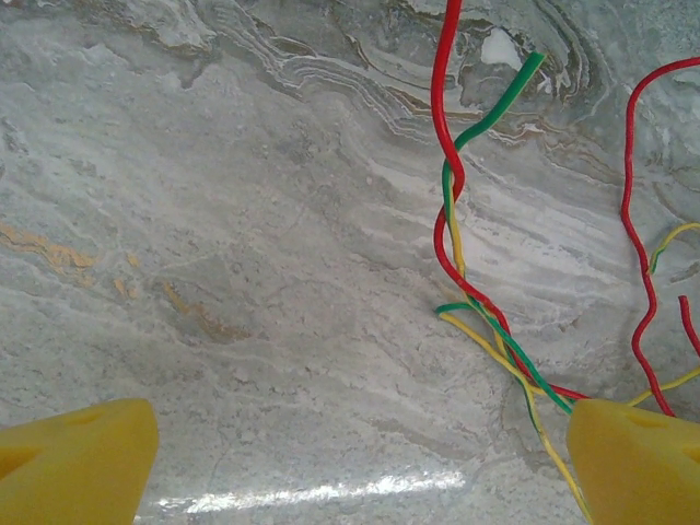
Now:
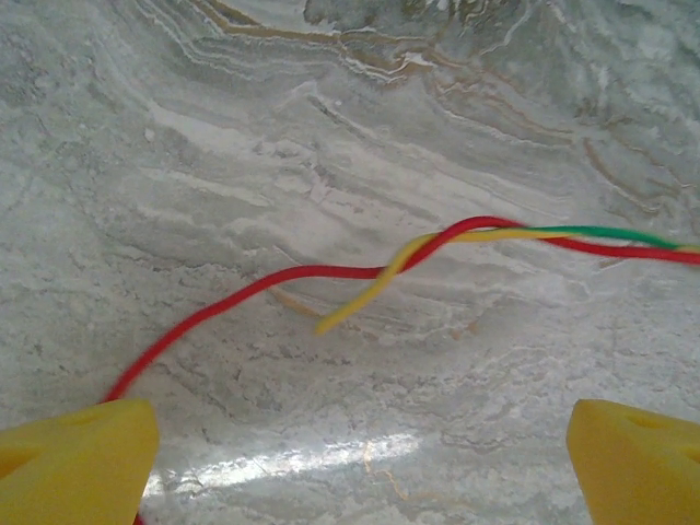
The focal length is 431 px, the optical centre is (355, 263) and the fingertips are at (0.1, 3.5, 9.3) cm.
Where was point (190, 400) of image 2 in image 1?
[388, 362]
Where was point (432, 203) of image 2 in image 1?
[544, 230]
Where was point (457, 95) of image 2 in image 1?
[560, 152]
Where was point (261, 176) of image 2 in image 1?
[434, 208]
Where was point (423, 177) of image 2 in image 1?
[538, 211]
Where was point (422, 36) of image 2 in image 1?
[535, 112]
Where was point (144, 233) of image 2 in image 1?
[365, 245]
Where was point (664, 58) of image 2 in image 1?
out of view
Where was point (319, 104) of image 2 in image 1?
[470, 160]
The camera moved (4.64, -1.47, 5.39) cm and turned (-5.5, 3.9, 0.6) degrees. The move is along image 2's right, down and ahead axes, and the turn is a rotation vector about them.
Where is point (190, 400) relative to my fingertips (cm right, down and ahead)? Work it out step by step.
Same point in image 1: (388, 362)
Lens distortion: small
Without the rotation = (388, 362) rotated by (5.5, -3.9, -0.6) degrees = (359, 319)
Shift in x = 359 - 190 = 169 px
Pixels from centre = 359 - 355 = 4 px
Depth = (focal length · move right - pixels from centre · move ahead) / shift = (431 · 4.64 - 4 · 5.39) / 169 = (1999.84 - 21.56) / 169 = 1978.28 / 169 = 11.7 cm
Right of the camera = (x - centre x) · depth / focal length = (190 - 355) · 11.7 / 431 = -4.5 cm
Down from the camera = (y - centre y) · depth / focal length = (400 - 263) · 11.7 / 431 = 3.7 cm
From the fingertips = (right, down, depth) - fingertips = (-4.5, 3.7, 11.7) - (0.1, 3.5, 9.3) = (-4.6, 0.2, 2.4) cm
Is that point where the fingertips would close? no
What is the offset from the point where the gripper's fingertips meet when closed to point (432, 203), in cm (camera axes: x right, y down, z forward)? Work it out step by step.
Same point in image 1: (544, 230)
Lens distortion: small
Without the rotation = (544, 230) rotated by (5.5, -3.9, -0.6) degrees = (511, 188)
Shift in x = 511 - 432 = 79 px
Pixels from centre = 511 - 355 = 156 px
Depth = (focal length · move right - pixels from centre · move ahead) / shift = (431 · 4.64 - 156 · 5.39) / 79 = (1999.84 - 840.84) / 79 = 1159 / 79 = 14.7 cm
Right of the camera = (x - centre x) · depth / focal length = (432 - 355) · 14.7 / 431 = 2.6 cm
Down from the camera = (y - centre y) · depth / focal length = (203 - 263) · 14.7 / 431 = -2.0 cm
From the fingertips = (right, down, depth) - fingertips = (2.6, -2.0, 14.7) - (0.1, 3.5, 9.3) = (2.5, -5.5, 5.4) cm
Is that point where the fingertips would close? no
